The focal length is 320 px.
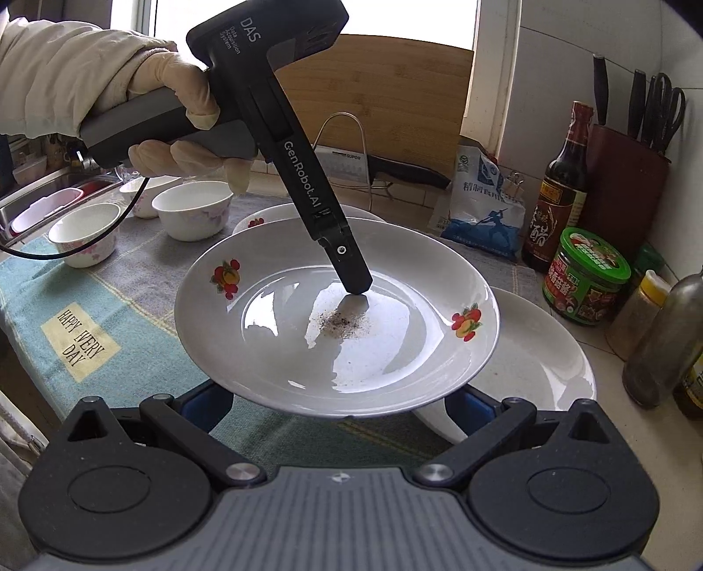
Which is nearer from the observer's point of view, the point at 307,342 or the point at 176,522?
the point at 176,522

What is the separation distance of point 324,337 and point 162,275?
250 millimetres

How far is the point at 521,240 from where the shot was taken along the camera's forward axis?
1.427 ft

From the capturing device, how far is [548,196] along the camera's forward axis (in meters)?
0.349

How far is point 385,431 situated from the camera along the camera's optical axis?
0.203 m

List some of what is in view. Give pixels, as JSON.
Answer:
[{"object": "knife block", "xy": [624, 176]}]

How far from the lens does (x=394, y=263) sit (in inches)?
8.13

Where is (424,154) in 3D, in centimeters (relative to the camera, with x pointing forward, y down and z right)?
(44.5, -21.8, 12.8)

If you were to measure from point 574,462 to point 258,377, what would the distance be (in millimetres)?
118

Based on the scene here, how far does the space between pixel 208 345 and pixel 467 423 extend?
4.25 inches

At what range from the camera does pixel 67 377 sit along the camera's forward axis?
199 mm

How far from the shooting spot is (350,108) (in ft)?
1.497

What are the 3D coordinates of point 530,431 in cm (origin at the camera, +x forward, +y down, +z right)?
(7.5, 3.7, 5.4)

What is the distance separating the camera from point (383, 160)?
0.448 metres

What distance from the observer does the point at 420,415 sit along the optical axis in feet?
0.622

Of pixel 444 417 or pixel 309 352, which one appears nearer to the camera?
pixel 309 352

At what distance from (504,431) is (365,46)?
1.856 ft

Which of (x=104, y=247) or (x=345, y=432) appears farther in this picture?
(x=104, y=247)
